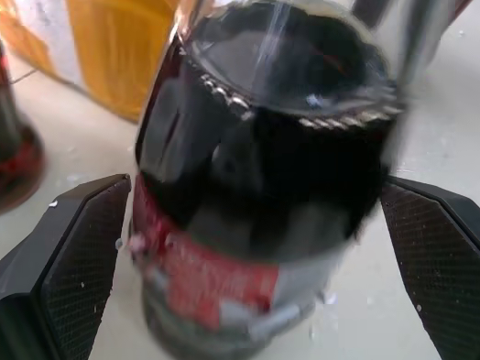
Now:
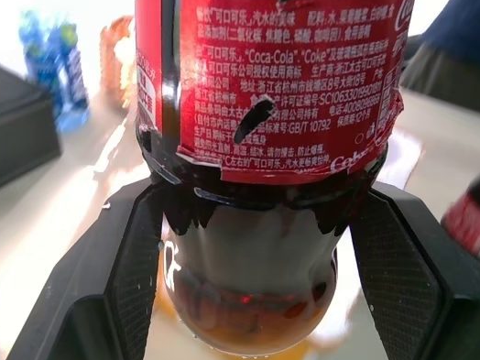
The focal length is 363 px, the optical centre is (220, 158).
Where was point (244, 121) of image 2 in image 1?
moved
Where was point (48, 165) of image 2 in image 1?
out of view
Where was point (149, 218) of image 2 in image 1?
on the gripper
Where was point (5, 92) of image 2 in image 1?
out of view
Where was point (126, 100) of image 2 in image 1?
out of view
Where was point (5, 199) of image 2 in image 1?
out of view
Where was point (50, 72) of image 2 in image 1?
out of view
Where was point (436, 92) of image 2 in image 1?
out of view
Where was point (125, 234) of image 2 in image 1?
on the gripper
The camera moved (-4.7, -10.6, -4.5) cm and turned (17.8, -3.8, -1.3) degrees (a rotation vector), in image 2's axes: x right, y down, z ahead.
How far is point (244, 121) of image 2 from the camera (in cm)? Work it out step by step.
Match in image 1: it moved, so can't triangulate
Depth by eye ≈ 5.9 cm
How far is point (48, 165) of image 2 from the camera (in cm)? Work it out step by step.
Match in image 1: out of view, so can't triangulate
Depth by eye ≈ 44.6 cm
